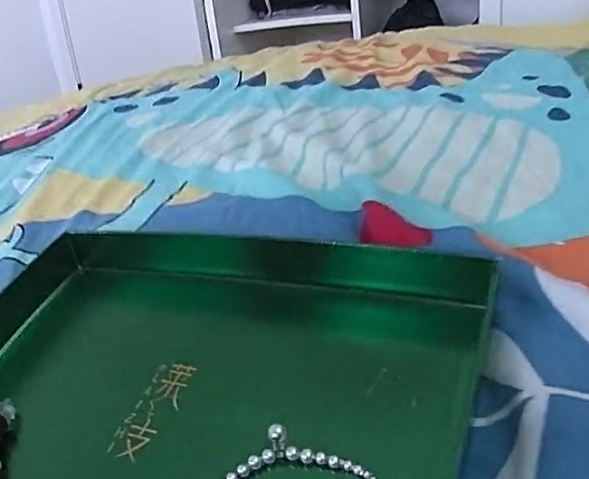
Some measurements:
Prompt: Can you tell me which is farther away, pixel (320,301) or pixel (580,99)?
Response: pixel (580,99)

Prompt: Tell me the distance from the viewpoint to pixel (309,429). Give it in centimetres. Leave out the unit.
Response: 23.1

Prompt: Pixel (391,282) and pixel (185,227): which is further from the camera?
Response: pixel (185,227)

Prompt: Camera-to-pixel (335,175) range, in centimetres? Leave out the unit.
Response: 42.2

